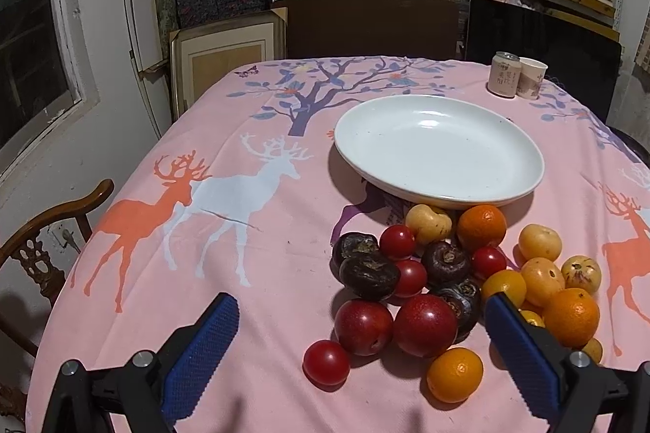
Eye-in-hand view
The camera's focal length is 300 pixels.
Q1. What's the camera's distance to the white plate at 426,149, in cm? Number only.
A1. 37.0

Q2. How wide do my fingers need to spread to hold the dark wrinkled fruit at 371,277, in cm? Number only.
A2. 3.8

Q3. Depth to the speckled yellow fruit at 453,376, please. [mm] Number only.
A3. 153

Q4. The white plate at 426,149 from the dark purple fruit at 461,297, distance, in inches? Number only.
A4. 8.7

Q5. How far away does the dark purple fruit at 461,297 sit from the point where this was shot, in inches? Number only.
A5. 7.9

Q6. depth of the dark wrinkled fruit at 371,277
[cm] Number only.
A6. 18.9

